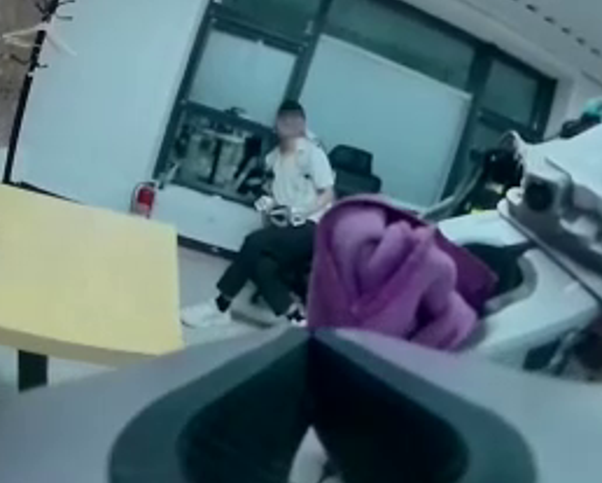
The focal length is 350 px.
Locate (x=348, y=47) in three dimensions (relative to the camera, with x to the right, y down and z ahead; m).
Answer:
(0.404, -1.594, 2.593)

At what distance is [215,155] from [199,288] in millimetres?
1128

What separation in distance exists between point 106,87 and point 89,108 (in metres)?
0.208

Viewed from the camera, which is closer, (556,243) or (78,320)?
(556,243)

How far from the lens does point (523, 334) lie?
14.2 cm

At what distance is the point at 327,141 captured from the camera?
2832 millimetres

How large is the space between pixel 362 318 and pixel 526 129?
381.6cm

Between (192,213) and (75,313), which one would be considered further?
(192,213)

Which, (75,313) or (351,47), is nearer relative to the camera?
(75,313)

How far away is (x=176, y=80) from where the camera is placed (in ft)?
7.679

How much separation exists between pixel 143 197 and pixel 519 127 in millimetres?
3448

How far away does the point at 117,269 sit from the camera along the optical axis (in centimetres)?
67.4

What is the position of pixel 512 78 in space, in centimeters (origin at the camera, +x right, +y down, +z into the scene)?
(207.8, -150.4, 284.2)

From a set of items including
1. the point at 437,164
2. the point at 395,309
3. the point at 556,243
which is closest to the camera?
the point at 395,309

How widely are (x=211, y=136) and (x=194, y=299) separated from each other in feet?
4.417

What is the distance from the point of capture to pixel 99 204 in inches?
100.92

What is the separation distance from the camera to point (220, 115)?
2.646m

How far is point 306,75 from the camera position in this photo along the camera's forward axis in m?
2.628

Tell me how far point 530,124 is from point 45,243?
12.729 feet

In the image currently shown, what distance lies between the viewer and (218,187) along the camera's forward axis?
2842 millimetres

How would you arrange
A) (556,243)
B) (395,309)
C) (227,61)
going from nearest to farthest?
(395,309) → (556,243) → (227,61)

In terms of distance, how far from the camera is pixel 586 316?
14.2 centimetres

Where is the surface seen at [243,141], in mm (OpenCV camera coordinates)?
(-469, -805, 2740)
